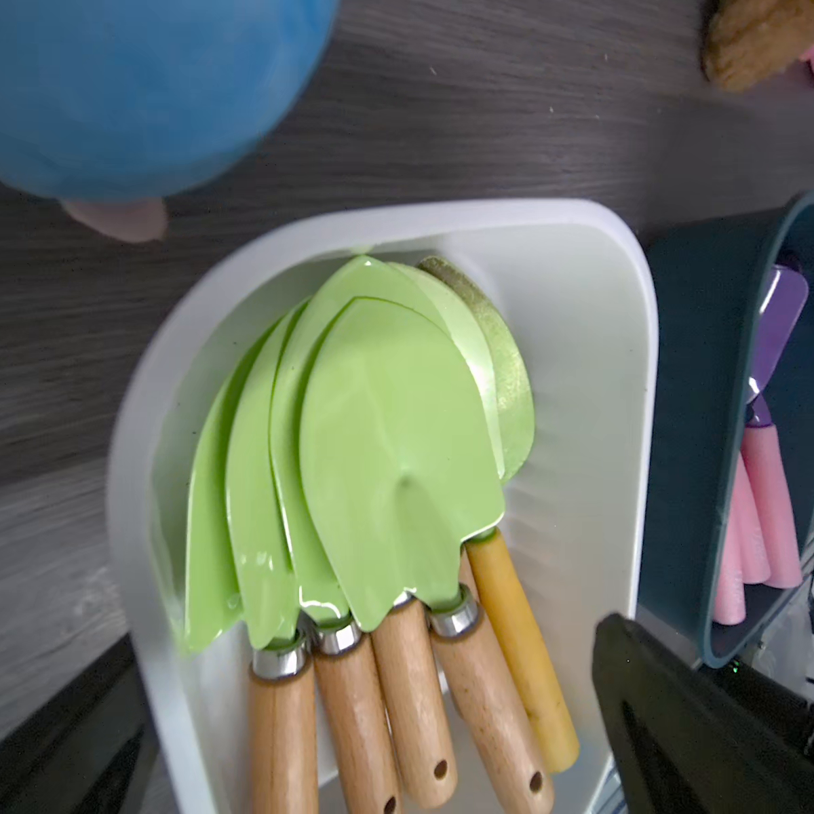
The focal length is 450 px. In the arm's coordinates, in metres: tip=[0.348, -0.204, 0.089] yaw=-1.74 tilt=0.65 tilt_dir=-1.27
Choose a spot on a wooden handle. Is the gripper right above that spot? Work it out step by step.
Wooden handle: at (402, 651)
Where the gripper would land: (318, 584)
Offset right in the picture ~ 0.037 m
Offset up in the picture ~ -0.043 m
Picture right, in the arm's axes = (cos(yaw), sin(yaw)) = (cos(-1.74), sin(-1.74)) = (-0.168, -0.986)
Picture up, in the arm's axes = (-sin(yaw), cos(yaw)) = (0.986, -0.168)
Move = offset right * picture right + offset up * picture up = 0.037 * (-0.168, -0.986) + (-0.043) * (0.986, -0.168) = (-0.049, -0.029) m
Goal = tip + move = (0.348, -0.204) + (-0.049, -0.029) = (0.299, -0.233) m
Distance to move = sqrt((-0.049)**2 + (-0.029)**2) = 0.057 m
Lined up (within 0.02 m)? 0.057 >= 0.02, so no
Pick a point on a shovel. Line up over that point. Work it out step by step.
Shovel: at (397, 462)
Where the gripper would land: (318, 584)
Offset right in the picture ~ 0.024 m
Offset up in the picture ~ 0.026 m
Picture right, in the arm's axes = (cos(yaw), sin(yaw)) = (cos(-1.74), sin(-1.74)) = (-0.168, -0.986)
Picture up, in the arm's axes = (-sin(yaw), cos(yaw)) = (0.986, -0.168)
Move = offset right * picture right + offset up * picture up = 0.024 * (-0.168, -0.986) + 0.026 * (0.986, -0.168) = (0.022, -0.028) m
Goal = tip + move = (0.348, -0.204) + (0.022, -0.028) = (0.370, -0.232) m
Distance to move = sqrt(0.022**2 + (-0.028)**2) = 0.036 m
Already lined up (within 0.02 m)? 0.036 >= 0.02, so no
